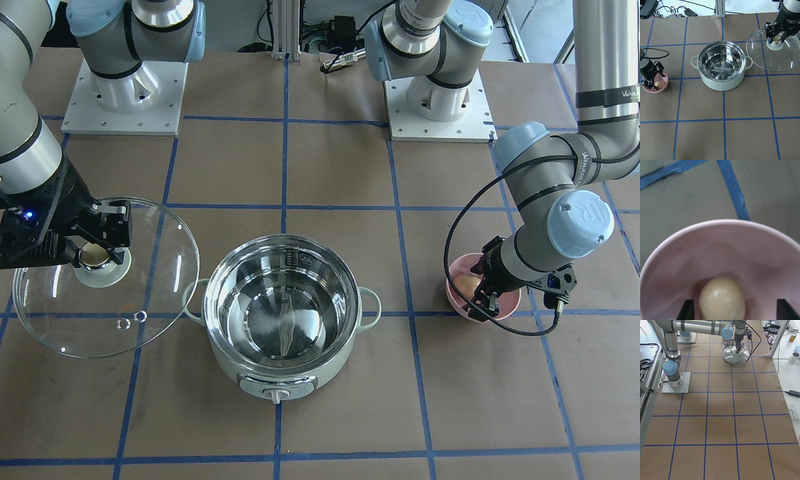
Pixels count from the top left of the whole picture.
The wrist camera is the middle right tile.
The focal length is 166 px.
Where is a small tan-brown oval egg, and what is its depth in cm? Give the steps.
Position in the image: (722, 305)
Opposite edges: (698, 304), (745, 304)
Apparent size = 745 - 698 = 47 px
True size ≈ 4.0 cm
Distance from the camera = focal length × true size / apparent size = 166 × 4.0 / 47 = 14.1 cm
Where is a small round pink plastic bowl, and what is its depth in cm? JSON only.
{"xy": [769, 260], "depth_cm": 14.3}
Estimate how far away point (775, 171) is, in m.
0.140
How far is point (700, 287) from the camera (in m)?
0.169
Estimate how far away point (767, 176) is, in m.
0.141
